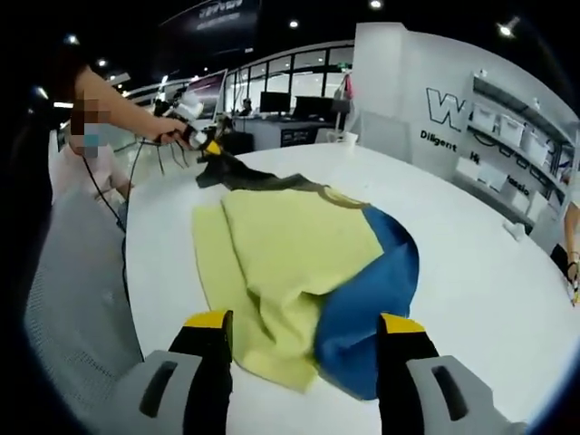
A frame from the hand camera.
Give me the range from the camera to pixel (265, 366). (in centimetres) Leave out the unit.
14.3
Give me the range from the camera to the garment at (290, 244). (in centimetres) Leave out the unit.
28.8
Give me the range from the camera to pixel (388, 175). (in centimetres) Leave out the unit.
64.5
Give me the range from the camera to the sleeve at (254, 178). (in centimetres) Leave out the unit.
48.0
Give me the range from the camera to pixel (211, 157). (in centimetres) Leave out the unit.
46.5
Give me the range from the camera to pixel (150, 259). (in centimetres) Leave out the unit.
23.6
